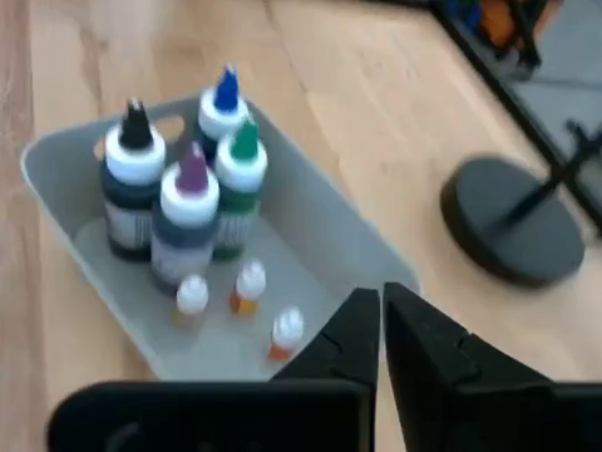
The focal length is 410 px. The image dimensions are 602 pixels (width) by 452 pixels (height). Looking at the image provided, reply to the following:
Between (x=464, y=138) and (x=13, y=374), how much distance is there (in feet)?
1.52

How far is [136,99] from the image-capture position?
0.36 m

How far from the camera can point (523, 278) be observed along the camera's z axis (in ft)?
1.12

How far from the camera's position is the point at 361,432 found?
0.04 m

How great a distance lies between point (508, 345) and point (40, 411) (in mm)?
324

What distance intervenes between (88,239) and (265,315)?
0.13 meters

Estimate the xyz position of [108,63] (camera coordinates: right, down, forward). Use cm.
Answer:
(-16.8, -14.3, 37.4)

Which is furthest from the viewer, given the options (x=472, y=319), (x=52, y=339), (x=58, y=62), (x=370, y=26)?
(x=370, y=26)

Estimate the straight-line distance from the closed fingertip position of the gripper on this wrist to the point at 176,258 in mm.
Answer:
157

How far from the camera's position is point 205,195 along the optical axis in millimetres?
212

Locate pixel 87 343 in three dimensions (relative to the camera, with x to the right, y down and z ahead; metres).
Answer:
(-0.122, 0.067, 0.245)

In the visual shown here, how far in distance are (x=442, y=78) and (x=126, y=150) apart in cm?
46.0

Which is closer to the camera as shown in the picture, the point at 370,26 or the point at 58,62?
the point at 58,62

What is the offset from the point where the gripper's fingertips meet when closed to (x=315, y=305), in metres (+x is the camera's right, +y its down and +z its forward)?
(-0.010, 0.039, 0.189)

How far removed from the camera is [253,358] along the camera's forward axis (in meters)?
0.26

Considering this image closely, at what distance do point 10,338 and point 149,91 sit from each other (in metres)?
0.23

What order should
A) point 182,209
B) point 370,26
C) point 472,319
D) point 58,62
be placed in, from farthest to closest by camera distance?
point 370,26 → point 58,62 → point 472,319 → point 182,209

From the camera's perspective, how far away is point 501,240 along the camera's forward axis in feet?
1.15

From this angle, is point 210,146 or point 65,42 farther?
point 65,42

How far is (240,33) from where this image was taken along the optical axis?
45.9cm

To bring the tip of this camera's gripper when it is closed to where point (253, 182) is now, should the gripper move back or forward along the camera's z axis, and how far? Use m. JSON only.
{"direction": "forward", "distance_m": 0.130}

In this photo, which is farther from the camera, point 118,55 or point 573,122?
point 573,122

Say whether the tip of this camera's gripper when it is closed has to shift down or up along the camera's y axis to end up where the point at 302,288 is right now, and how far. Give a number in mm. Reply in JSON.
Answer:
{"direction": "down", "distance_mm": 27}

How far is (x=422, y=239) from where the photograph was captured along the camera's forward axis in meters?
0.36

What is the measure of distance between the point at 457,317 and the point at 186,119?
0.25m

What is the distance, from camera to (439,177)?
0.42m

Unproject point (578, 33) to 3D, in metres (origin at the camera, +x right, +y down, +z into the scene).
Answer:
(2.210, -1.536, 3.016)
